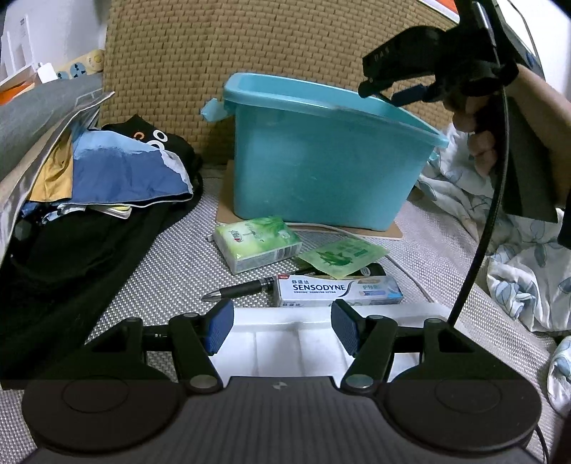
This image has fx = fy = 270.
deeper of the white tray at <282, 353> and the surface at <219, 162>: surface at <219, 162>
the surface at <493, 270> depth (from camera) (centimeters): 28.4
camera depth of the surface at <235, 104> (centimeters): 23.1
